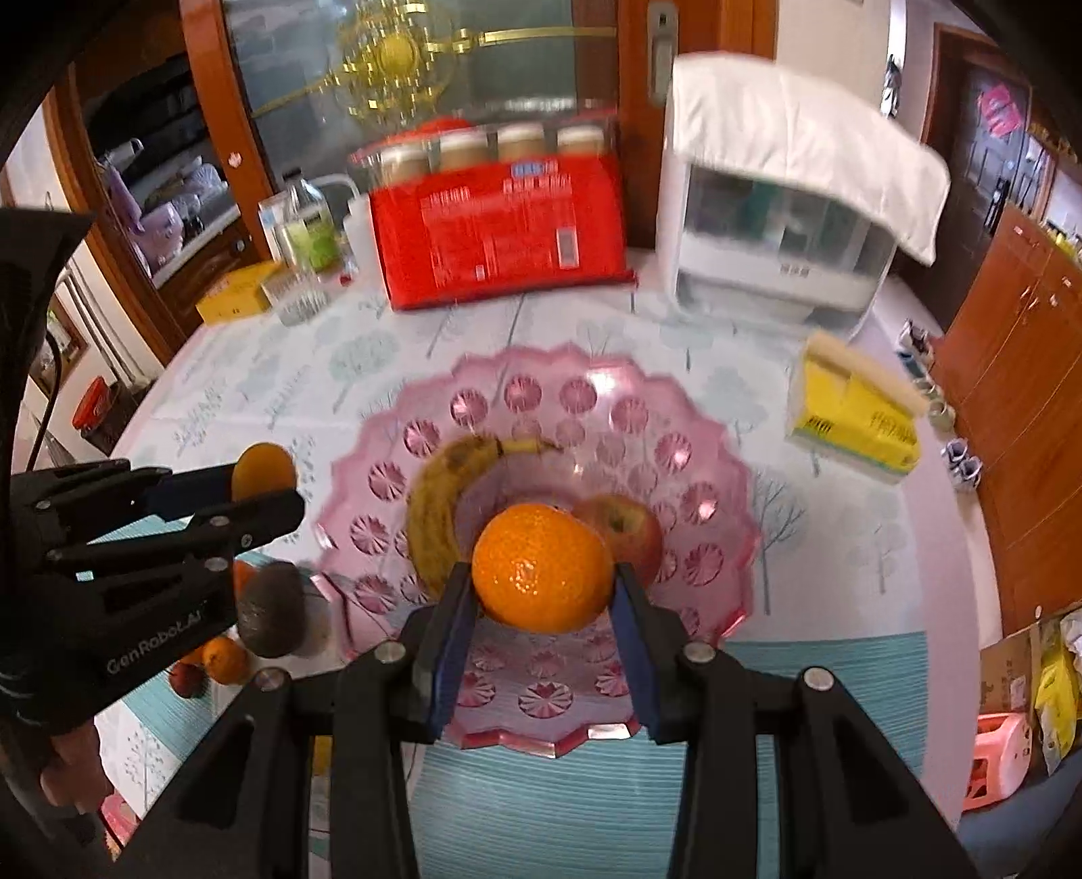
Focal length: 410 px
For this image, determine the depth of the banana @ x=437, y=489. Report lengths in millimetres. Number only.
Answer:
266
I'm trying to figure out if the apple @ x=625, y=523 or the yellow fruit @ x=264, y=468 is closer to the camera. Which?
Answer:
yellow fruit
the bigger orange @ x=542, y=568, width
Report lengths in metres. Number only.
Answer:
0.039
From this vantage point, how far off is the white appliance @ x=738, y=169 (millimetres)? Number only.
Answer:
238
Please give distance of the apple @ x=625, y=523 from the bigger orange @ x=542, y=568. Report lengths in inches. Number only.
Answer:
5.5
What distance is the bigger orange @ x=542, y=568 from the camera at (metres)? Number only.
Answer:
0.101
